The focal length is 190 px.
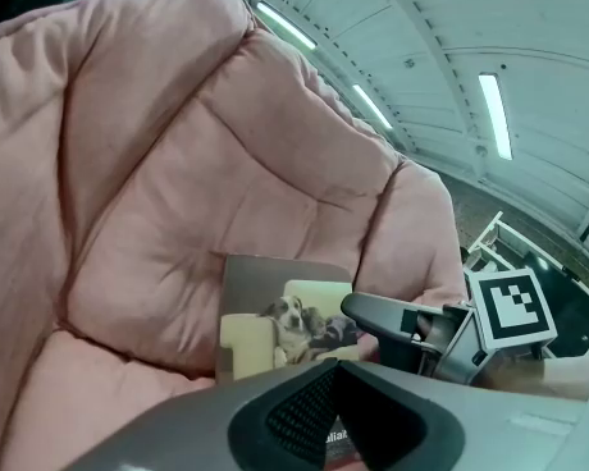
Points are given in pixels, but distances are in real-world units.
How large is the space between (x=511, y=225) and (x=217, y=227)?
4.282 m

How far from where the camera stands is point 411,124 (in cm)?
361.8

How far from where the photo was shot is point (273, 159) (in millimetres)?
281

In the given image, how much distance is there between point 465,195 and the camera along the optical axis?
3050 millimetres

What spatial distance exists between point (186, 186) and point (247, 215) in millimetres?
83

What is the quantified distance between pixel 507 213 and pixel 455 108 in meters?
2.126

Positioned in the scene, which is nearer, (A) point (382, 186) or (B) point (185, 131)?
(B) point (185, 131)

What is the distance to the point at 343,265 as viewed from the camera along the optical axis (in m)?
0.302

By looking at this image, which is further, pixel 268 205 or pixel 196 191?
pixel 268 205

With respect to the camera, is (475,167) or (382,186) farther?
(475,167)

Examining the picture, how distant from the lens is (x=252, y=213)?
10.51 inches

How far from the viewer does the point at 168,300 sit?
19.3 cm

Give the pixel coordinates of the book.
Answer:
(265,319)

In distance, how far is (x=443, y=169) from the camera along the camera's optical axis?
3.543 metres

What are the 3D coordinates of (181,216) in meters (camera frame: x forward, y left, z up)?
(0.219, 0.130, 0.024)

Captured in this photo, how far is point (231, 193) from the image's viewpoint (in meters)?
0.254

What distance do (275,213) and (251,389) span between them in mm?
235

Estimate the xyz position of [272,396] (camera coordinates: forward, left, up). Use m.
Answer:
(0.063, 0.012, -0.064)
